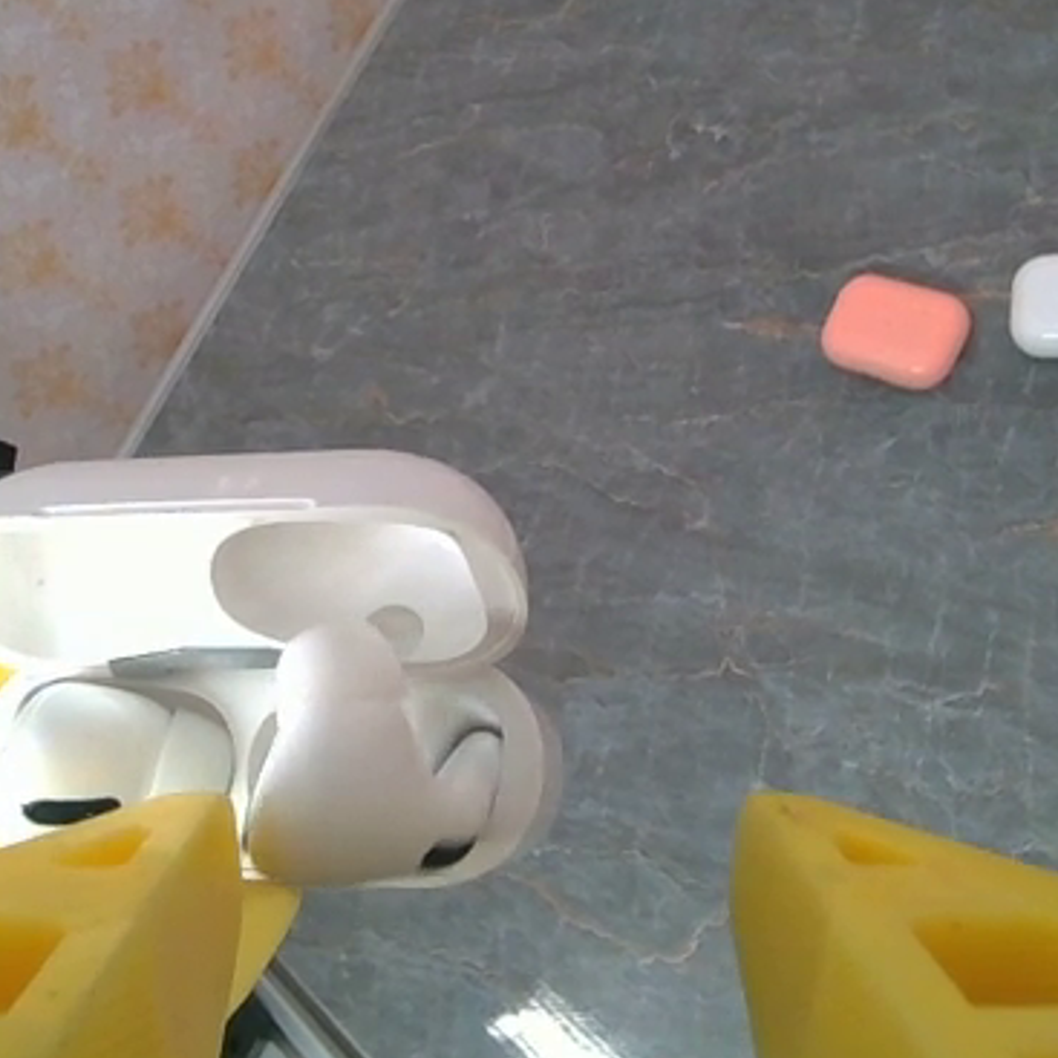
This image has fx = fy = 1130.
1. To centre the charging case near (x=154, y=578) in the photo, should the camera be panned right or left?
left
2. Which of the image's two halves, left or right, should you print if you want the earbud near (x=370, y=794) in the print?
left
